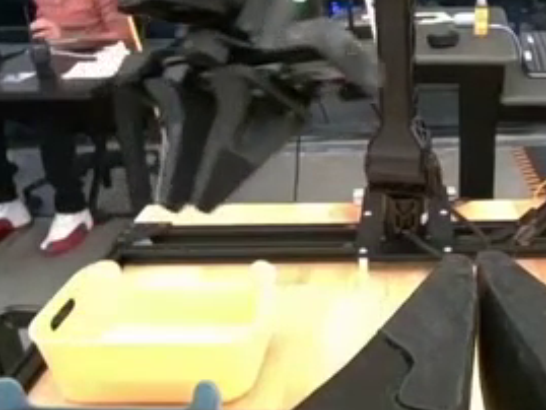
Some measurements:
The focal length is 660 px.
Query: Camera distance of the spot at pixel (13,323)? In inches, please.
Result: About 29.3 inches from the camera.
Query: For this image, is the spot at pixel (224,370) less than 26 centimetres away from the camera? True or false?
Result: false
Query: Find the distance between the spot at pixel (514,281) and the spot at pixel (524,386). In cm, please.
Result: approx 2.0 centimetres
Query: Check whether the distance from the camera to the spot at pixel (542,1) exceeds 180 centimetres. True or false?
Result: true
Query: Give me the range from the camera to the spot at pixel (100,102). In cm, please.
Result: Depth: 251.1 centimetres.
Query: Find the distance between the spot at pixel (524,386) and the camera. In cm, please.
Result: It's 7.0 centimetres away.
